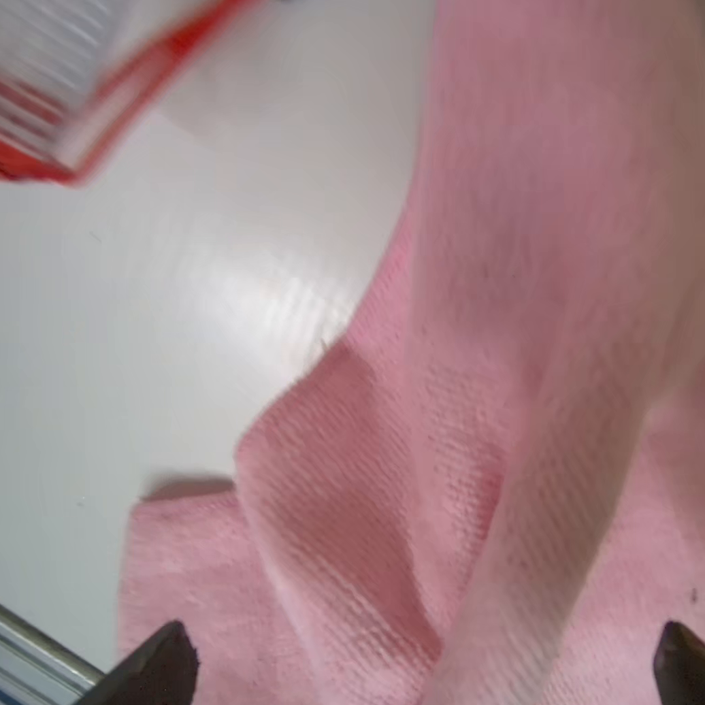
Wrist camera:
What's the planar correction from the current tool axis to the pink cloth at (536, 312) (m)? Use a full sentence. To line the gripper up with the pink cloth at (536, 312) in its own frame, it should move 0.027 m to the right and 0.058 m up.
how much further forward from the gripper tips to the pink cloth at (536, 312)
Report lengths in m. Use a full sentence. Ignoring sideways offset, the pink cloth at (536, 312) is ahead of the fingertips along the tool axis by 0.039 m.
